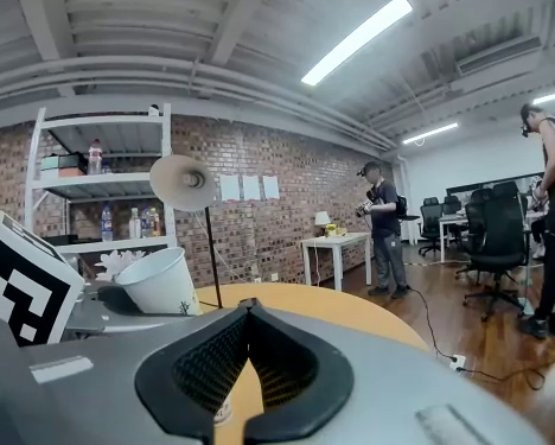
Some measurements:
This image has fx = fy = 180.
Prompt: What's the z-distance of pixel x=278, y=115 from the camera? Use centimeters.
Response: 236.9 cm

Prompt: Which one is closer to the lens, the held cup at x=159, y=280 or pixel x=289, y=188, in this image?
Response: the held cup at x=159, y=280

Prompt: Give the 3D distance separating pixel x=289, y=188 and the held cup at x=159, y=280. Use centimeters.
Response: 230.5 cm

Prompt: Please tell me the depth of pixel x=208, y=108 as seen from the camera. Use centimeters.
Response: 176.9 cm

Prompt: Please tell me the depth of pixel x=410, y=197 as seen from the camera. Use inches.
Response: 158.9 in

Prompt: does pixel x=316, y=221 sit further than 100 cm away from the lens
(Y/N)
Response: Y

